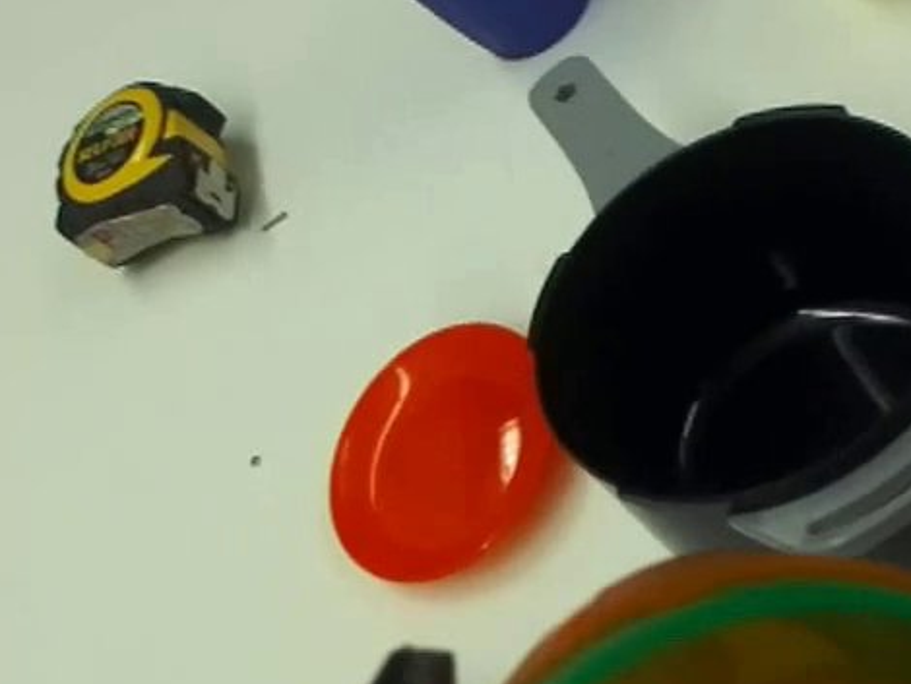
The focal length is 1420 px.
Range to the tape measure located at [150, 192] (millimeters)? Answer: Maybe 610 millimeters.
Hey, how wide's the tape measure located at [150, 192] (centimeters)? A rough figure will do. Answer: I'd say 8 centimeters.
